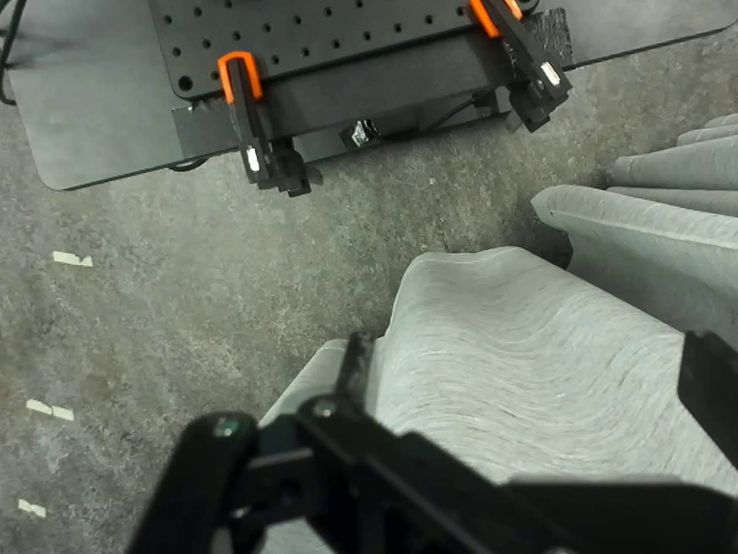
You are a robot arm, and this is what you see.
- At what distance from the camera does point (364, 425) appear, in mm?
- Approximately 110 millimeters.
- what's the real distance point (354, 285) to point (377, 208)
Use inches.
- Approximately 8.0 inches.
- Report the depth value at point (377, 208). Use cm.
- Approximately 140.0 centimeters.
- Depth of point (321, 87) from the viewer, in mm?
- Approximately 481 millimeters.
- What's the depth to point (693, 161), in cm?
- Approximately 86.1 centimeters.
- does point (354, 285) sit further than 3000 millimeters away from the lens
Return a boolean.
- False
